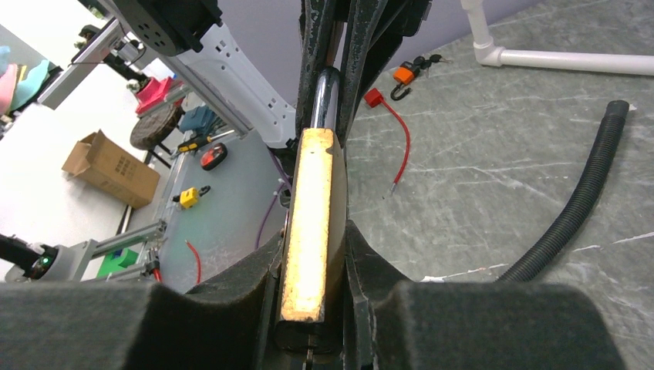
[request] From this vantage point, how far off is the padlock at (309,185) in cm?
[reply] 9.3
